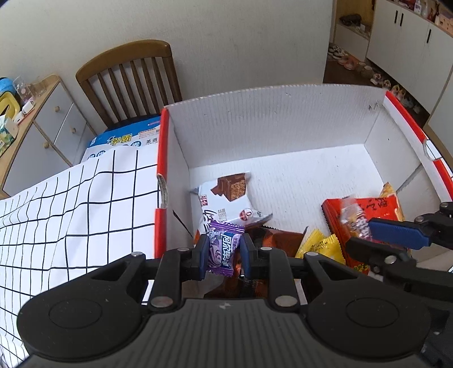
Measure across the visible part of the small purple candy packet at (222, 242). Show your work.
Actual size: about 3.8 cm
Opposite edges: (215, 273), (228, 223)
Size in the image = sqrt((228 - 215)^2 + (273 - 223)^2) = 52 px
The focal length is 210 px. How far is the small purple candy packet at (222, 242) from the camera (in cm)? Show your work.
Distance from the camera = focal length * actual size / size in the image = 210 * 3.8 / 52 = 15.3 cm
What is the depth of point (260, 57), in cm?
84.1
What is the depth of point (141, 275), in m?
0.084
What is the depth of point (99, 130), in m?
0.930
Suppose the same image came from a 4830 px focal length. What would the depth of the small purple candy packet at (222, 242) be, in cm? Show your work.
Distance from the camera = focal length * actual size / size in the image = 4830 * 3.8 / 52 = 353.0 cm
